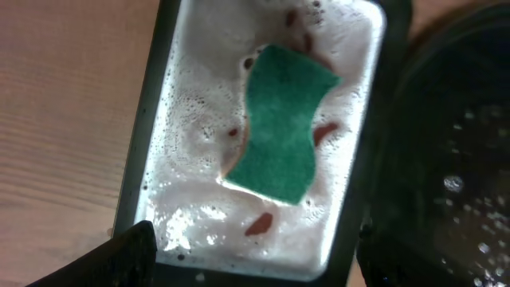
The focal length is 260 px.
How far forward of the tool tip is the green sponge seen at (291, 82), along the tool axis, in centimetres?
13
Compared with the jaws, is the green sponge on the left or the right?
right
How big a vertical shift, in the end effector's frame, aims the gripper at the green sponge, in centimetres? Use signs: + is down.
-3
